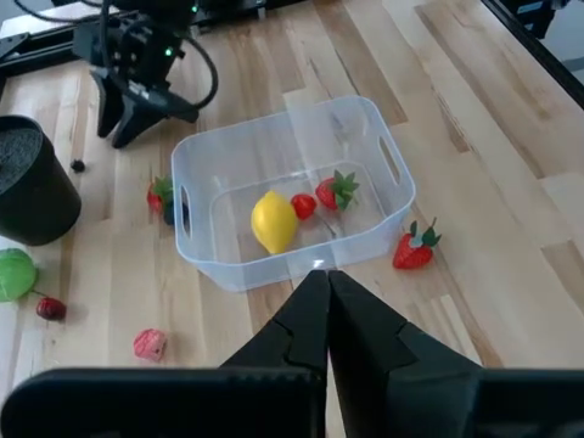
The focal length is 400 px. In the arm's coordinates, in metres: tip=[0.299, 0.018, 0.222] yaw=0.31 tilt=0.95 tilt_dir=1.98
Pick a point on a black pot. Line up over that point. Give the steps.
Black pot: pixel (31, 214)
Going straight down, the gripper lands at: (356, 416)
Gap right in the picture ≈ -0.303 m
Gap up in the picture ≈ 0.177 m
Picture right, in the arm's axes = (cos(yaw), sin(yaw)) = (cos(0.31), sin(0.31)) = (0.952, 0.305)
Picture up, in the arm's axes = (-sin(yaw), cos(yaw)) = (-0.305, 0.952)
Move = gap right × picture right + gap up × picture up = -0.303 × (0.952, 0.305) + 0.177 × (-0.305, 0.952) = (-0.342, 0.076) m
New position = tip + move = (0.299, 0.018) + (-0.342, 0.076) = (-0.043, 0.094) m
Distance to move = √((-0.342)² + 0.076²) = 0.350 m
Lined up to begin with (within 0.02 m)? 0.350 ≥ 0.02, so no
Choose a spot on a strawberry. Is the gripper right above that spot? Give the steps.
Strawberry: pixel (414, 247)
Going straight down, the gripper lands at: (356, 416)
Gap right in the picture ≈ 0.062 m
Gap up in the picture ≈ 0.131 m
Picture right, in the arm's axes = (cos(yaw), sin(yaw)) = (cos(0.31), sin(0.31)) = (0.952, 0.305)
Picture up, in the arm's axes = (-sin(yaw), cos(yaw)) = (-0.305, 0.952)
Move = gap right × picture right + gap up × picture up = 0.062 × (0.952, 0.305) + 0.131 × (-0.305, 0.952) = (0.019, 0.144) m
New position = tip + move = (0.299, 0.018) + (0.019, 0.144) = (0.318, 0.162) m
Distance to move = √(0.019² + 0.144²) = 0.145 m
Lined up (within 0.02 m)? 0.145 ≥ 0.02, so no
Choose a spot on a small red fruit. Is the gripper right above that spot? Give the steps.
Small red fruit: pixel (52, 309)
Going straight down, the gripper lands at: (356, 416)
Gap right in the picture ≈ -0.272 m
Gap up in the picture ≈ 0.091 m
Picture right, in the arm's axes = (cos(yaw), sin(yaw)) = (cos(0.31), sin(0.31)) = (0.952, 0.305)
Picture up, in the arm's axes = (-sin(yaw), cos(yaw)) = (-0.305, 0.952)
Move = gap right × picture right + gap up × picture up = -0.272 × (0.952, 0.305) + 0.091 × (-0.305, 0.952) = (-0.287, 0.004) m
New position = tip + move = (0.299, 0.018) + (-0.287, 0.004) = (0.012, 0.022) m
Distance to move = √((-0.287)² + 0.004²) = 0.287 m
Lined up (within 0.02 m)? 0.287 ≥ 0.02, so no
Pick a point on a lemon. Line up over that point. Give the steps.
Lemon: pixel (274, 218)
Going straight down, the gripper lands at: (356, 416)
Gap right in the picture ≈ -0.059 m
Gap up in the picture ≈ 0.153 m
Picture right, in the arm's axes = (cos(yaw), sin(yaw)) = (cos(0.31), sin(0.31)) = (0.952, 0.305)
Picture up, in the arm's axes = (-sin(yaw), cos(yaw)) = (-0.305, 0.952)
Move = gap right × picture right + gap up × picture up = -0.059 × (0.952, 0.305) + 0.153 × (-0.305, 0.952) = (-0.103, 0.128) m
New position = tip + move = (0.299, 0.018) + (-0.103, 0.128) = (0.196, 0.146) m
Distance to move = √((-0.103)² + 0.128²) = 0.164 m
Lined up to begin with (within 0.02 m)? 0.164 ≥ 0.02, so no
